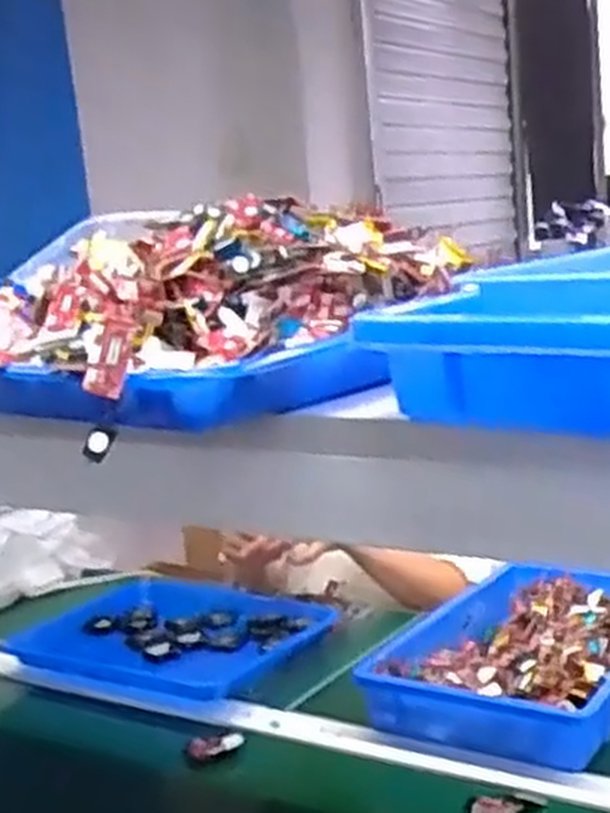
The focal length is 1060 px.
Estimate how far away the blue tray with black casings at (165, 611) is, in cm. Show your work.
Opposite edges: (4, 645), (337, 613)
Real size ≈ 41.0 cm
Size in the image = √((337 - 4)² + (645 - 613)²) = 335 px
Depth = focal length × real size / size in the image = 1060 × 41.0 / 335 = 129.7 cm
